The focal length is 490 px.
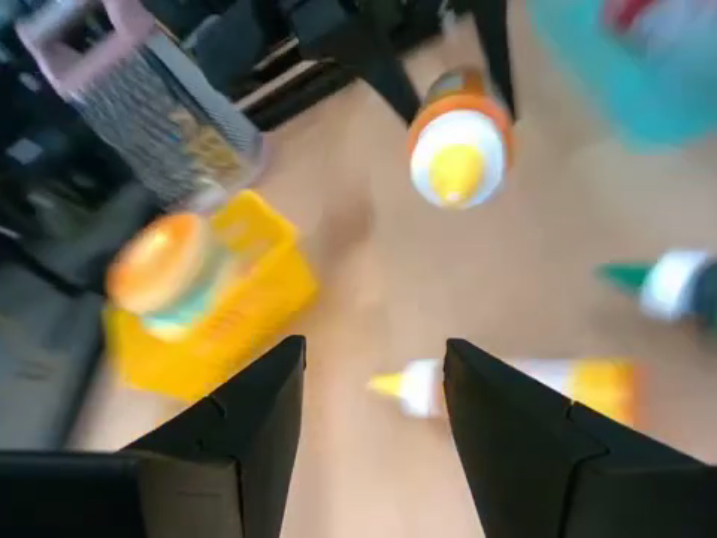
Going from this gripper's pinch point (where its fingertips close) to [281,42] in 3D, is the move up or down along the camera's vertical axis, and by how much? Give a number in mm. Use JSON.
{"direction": "up", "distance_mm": 123}

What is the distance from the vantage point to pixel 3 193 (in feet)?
6.760

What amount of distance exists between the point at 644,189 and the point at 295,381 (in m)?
0.266

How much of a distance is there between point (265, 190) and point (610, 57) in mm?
329

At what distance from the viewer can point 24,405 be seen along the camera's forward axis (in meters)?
2.142

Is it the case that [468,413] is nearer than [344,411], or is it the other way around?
[468,413]

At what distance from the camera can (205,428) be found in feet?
0.205

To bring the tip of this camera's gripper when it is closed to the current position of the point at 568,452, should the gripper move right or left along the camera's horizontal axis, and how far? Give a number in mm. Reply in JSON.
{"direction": "right", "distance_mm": 23}

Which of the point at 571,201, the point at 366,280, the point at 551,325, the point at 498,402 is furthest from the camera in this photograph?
the point at 366,280

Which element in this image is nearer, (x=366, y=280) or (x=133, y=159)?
(x=366, y=280)

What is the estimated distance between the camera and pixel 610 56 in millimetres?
372

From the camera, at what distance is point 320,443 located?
270 mm

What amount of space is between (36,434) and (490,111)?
2.381 metres

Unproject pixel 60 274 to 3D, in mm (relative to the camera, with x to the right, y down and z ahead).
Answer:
(-1935, 34, 3000)

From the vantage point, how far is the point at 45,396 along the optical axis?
2.101 m

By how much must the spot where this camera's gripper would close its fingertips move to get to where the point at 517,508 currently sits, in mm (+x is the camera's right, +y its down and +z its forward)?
(21, 16, -36)

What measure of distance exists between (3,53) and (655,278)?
3.820 metres

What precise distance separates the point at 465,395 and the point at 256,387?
0.132 feet

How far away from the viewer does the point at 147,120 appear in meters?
0.486

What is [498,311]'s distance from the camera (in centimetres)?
27.2

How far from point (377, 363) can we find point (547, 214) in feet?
0.451

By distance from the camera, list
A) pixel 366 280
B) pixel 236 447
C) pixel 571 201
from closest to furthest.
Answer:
1. pixel 236 447
2. pixel 571 201
3. pixel 366 280

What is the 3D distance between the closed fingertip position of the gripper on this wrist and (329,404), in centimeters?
18.6

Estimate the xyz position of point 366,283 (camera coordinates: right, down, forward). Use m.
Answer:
(0.005, 0.010, 0.340)

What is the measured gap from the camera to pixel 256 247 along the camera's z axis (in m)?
0.413

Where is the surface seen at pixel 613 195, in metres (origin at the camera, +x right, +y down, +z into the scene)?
(0.146, -0.042, 0.287)
